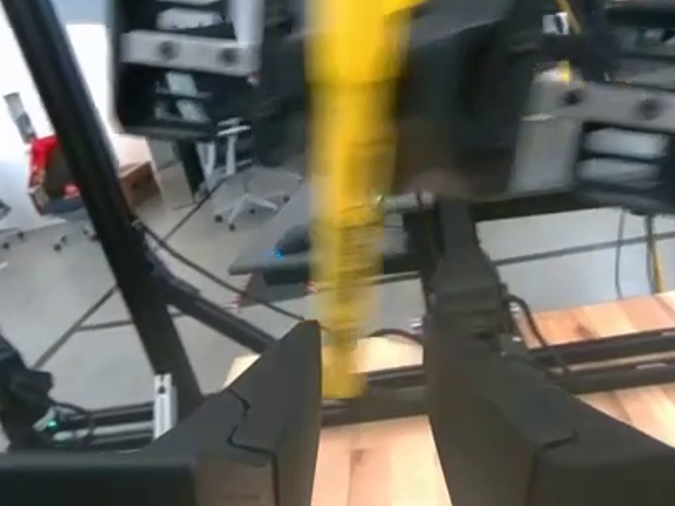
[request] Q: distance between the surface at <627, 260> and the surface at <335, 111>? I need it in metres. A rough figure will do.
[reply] roughly 2.80 m
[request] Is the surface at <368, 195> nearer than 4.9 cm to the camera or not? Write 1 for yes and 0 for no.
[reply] 0
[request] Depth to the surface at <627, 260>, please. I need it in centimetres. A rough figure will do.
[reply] Depth: 253 cm.
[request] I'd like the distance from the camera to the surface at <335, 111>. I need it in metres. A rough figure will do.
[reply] That's 0.08 m.
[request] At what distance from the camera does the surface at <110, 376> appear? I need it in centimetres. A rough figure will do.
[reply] About 256 cm.
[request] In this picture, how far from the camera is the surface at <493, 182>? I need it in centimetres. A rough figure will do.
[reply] About 14 cm from the camera.
